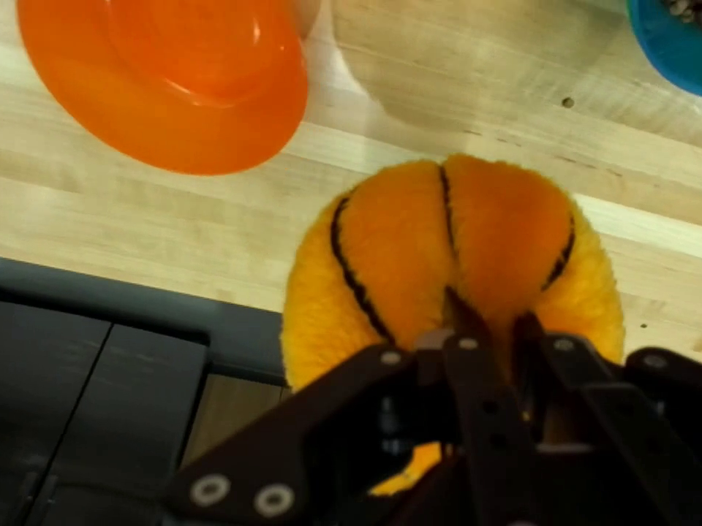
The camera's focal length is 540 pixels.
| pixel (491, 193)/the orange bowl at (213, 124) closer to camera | pixel (491, 193) |
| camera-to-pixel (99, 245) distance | 417 millimetres |
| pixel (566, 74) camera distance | 267 millimetres |
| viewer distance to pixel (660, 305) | 402 millimetres |
